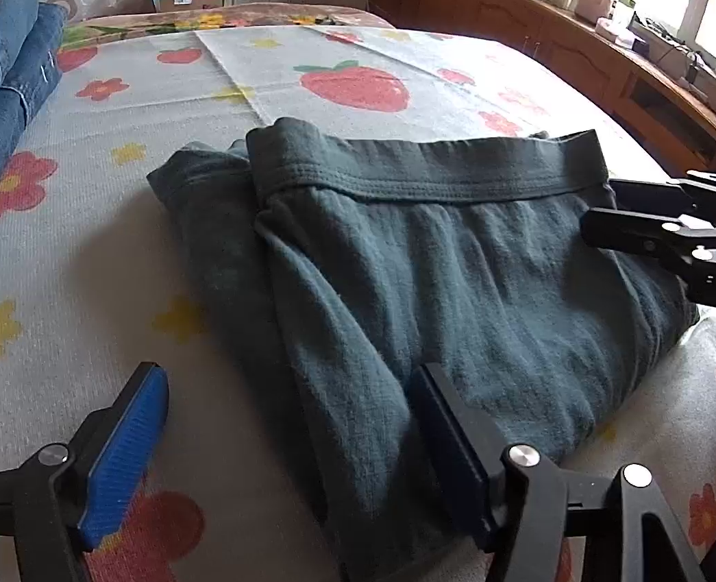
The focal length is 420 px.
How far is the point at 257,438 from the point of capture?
11.5cm

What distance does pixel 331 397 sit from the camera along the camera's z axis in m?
0.102

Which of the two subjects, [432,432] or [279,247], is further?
[279,247]

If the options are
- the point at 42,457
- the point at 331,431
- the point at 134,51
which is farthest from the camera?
the point at 134,51

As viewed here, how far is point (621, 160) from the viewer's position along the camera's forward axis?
1.007 feet

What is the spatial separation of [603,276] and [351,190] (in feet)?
0.387

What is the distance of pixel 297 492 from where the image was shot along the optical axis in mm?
108

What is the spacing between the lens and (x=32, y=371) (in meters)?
0.105

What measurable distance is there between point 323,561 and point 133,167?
181 millimetres

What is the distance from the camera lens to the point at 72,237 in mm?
141

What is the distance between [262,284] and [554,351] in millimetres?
103

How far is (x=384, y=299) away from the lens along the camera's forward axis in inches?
4.90

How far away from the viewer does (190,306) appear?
136mm

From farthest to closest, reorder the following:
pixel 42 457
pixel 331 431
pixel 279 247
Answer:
pixel 279 247
pixel 331 431
pixel 42 457

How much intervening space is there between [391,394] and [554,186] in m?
0.140

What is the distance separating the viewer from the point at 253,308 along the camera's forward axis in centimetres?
12.1

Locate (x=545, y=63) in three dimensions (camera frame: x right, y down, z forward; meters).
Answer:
(0.707, -0.784, 1.250)

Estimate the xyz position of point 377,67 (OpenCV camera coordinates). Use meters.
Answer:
(0.021, -0.172, 0.297)

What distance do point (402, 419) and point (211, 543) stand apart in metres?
0.061

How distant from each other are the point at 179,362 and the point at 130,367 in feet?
0.052

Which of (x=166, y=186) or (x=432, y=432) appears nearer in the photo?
(x=432, y=432)

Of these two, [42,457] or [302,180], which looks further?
[302,180]

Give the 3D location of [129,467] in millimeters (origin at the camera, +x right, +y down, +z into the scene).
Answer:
(-50, 41, 79)
